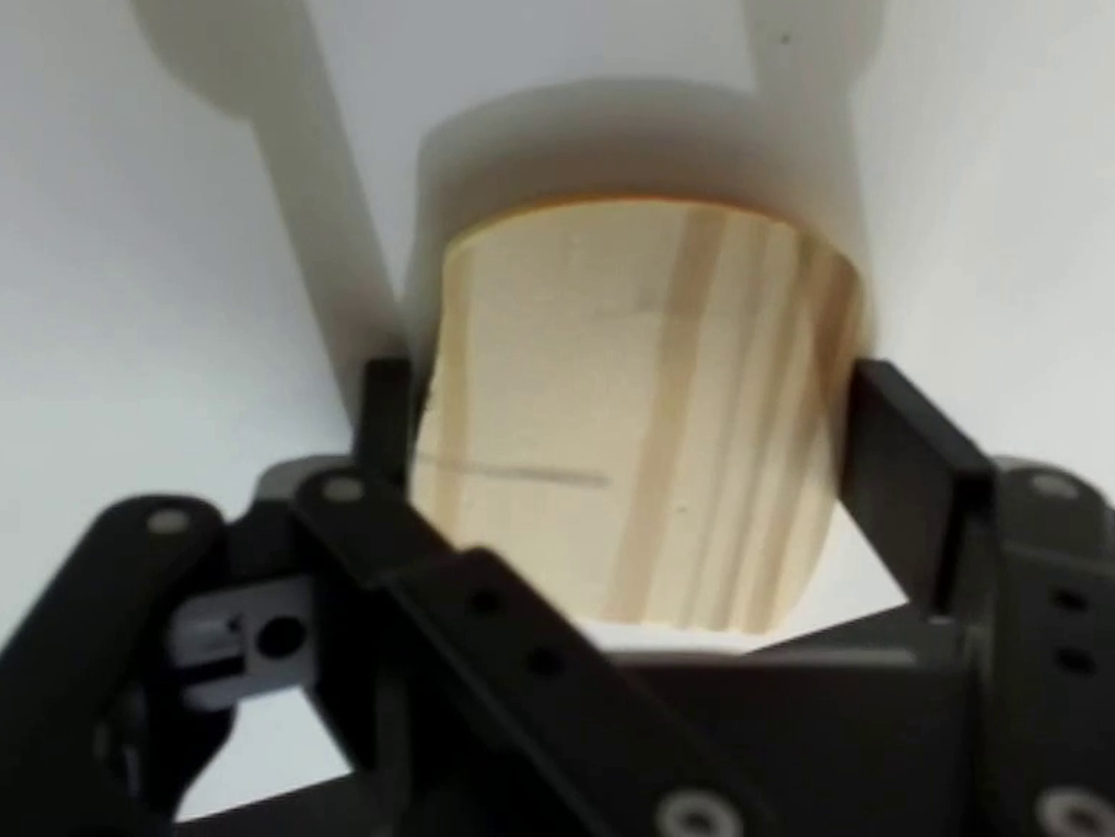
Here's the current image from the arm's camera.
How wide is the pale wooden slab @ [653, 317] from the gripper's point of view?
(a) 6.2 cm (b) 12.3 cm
(a) 6.2 cm

